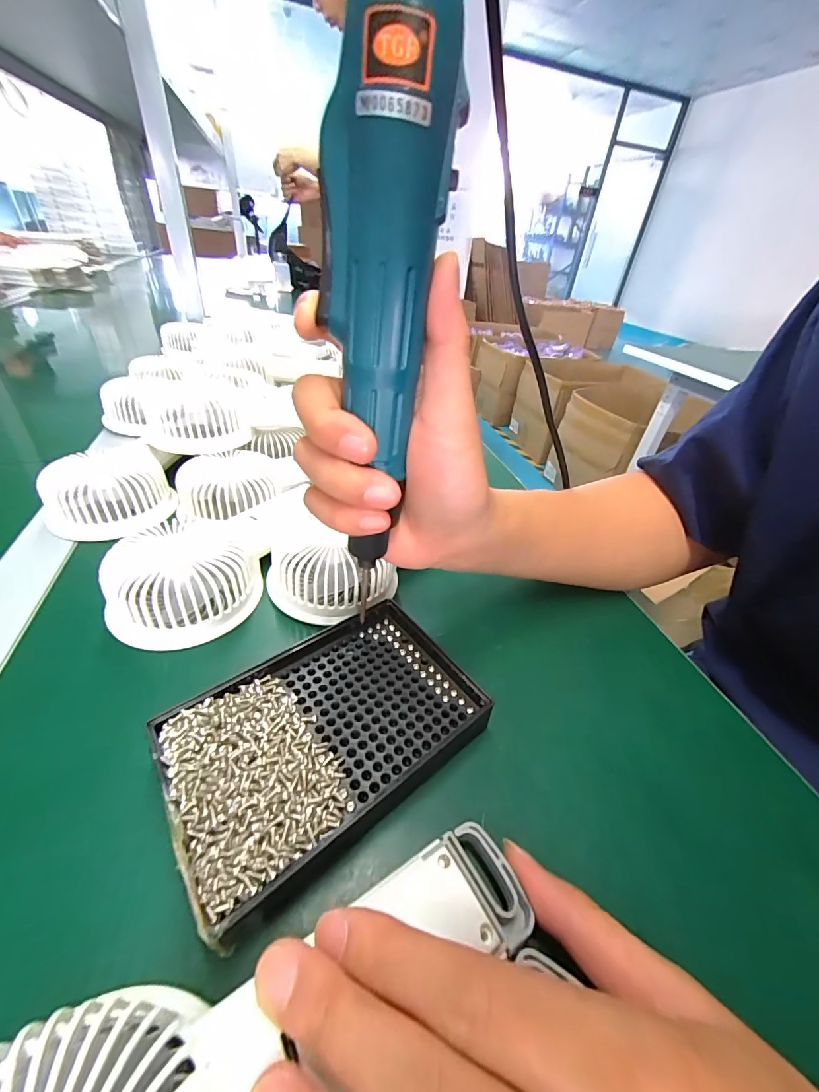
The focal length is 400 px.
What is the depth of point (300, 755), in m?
0.18
